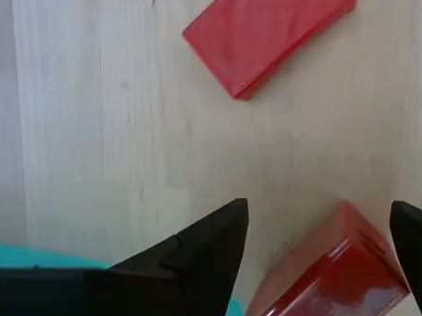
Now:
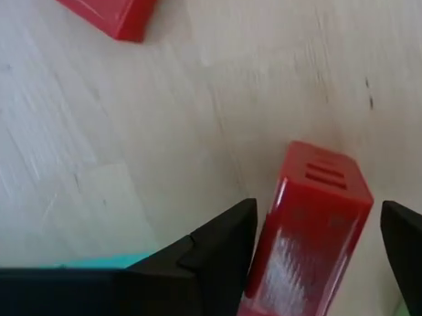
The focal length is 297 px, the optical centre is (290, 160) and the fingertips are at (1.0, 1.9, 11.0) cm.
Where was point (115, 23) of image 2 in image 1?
[239, 87]
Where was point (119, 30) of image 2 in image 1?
[238, 92]
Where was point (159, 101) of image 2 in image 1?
[242, 149]
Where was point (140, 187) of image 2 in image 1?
[194, 214]
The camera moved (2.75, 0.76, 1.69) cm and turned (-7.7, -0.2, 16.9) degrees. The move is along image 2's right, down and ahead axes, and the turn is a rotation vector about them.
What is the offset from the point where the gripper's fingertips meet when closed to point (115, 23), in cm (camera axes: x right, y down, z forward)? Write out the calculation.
In image 1: (239, 87)
Lens distortion: small
Corrected for the turn = (239, 87) rotated by (7.7, 0.2, -16.9) degrees = (212, 63)
Parallax in x = 212 - 115 = 97 px
Pixels from centre = 212 - 290 = -78 px
Depth = (focal length * move right - pixels from centre * move ahead) / parallax = (297 * 2.75 - (-78) * 1.69) / 97 = (816.75 - (-131.82)) / 97 = 948.57 / 97 = 9.8 cm
Right of the camera = (x - centre x) * depth / focal length = (115 - 290) * 9.8 / 297 = -5.8 cm
Down from the camera = (y - centre y) * depth / focal length = (23 - 160) * 9.8 / 297 = -4.5 cm
Offset = (right, down, depth) - fingertips = (-5.8, -4.5, 9.8) - (1.0, 1.9, 11.0) = (-6.8, -6.4, -1.2) cm
Is that point where the fingertips would close? no
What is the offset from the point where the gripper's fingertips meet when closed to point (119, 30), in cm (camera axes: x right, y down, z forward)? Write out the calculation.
In image 1: (238, 92)
Lens distortion: small
Corrected for the turn = (238, 92) rotated by (7.7, 0.2, -16.9) degrees = (213, 68)
Parallax in x = 213 - 119 = 94 px
Pixels from centre = 213 - 290 = -77 px
Depth = (focal length * move right - pixels from centre * move ahead) / parallax = (297 * 2.75 - (-77) * 1.69) / 94 = (816.75 - (-130.13)) / 94 = 946.88 / 94 = 10.1 cm
Right of the camera = (x - centre x) * depth / focal length = (119 - 290) * 10.1 / 297 = -5.8 cm
Down from the camera = (y - centre y) * depth / focal length = (30 - 160) * 10.1 / 297 = -4.4 cm
Offset = (right, down, depth) - fingertips = (-5.8, -4.4, 10.1) - (1.0, 1.9, 11.0) = (-6.8, -6.3, -0.9) cm
Is that point where the fingertips would close? no
